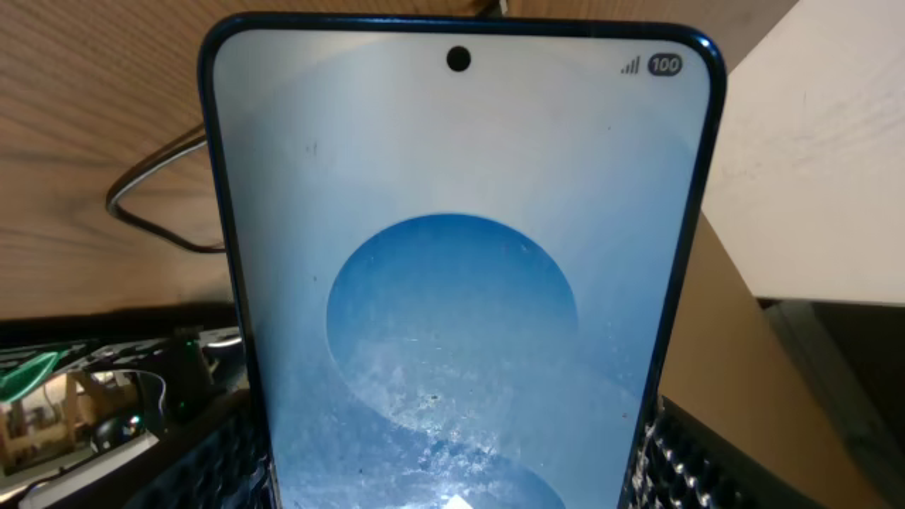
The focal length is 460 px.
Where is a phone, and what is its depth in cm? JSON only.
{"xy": [460, 157], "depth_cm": 7.0}
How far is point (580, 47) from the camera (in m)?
0.07
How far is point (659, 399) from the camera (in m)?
0.09
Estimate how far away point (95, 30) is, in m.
0.15
